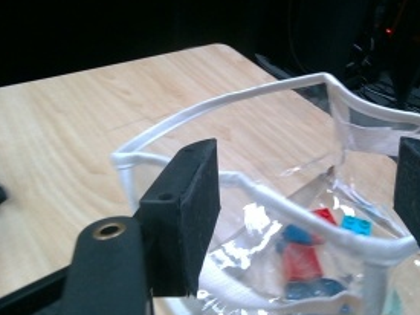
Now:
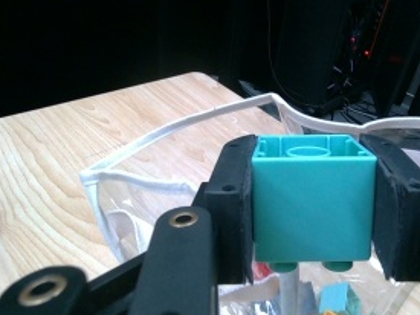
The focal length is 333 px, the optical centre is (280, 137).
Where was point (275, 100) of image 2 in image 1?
[328, 80]
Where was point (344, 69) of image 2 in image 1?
[364, 47]
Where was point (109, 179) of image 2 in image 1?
[144, 163]
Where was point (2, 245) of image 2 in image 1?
[23, 222]
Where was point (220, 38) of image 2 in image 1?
[238, 9]
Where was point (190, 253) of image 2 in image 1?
on the gripper
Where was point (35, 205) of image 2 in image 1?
[57, 180]
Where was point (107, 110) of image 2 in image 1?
[128, 81]
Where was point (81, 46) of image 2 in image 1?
[96, 11]
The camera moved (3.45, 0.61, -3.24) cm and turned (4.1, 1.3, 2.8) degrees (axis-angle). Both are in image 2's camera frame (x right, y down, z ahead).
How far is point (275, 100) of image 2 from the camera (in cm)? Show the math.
Same point in image 1: (328, 80)
Lens distortion: small
Corrected for the turn = (328, 80) rotated by (-4.1, -1.3, -2.8) degrees = (318, 102)
Parallax in x = 318 − 275 = 43 px
Pixels from centre = 318 − 280 = 38 px
Depth = (focal length × move right − pixels from centre × move ahead) ÷ parallax = (333 × 3.45 − 38 × (-3.24)) ÷ 43 = (1148.85 − (-123.12)) ÷ 43 = 1271.97 ÷ 43 = 29.6 cm
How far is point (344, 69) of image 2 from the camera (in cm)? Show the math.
Same point in image 1: (364, 47)
Lens distortion: small
Corrected for the turn = (364, 47) rotated by (-4.1, -1.3, -2.8) degrees = (351, 69)
Parallax in x = 351 − 344 = 7 px, too small to triangulate
Depth ≈ 200.2 cm
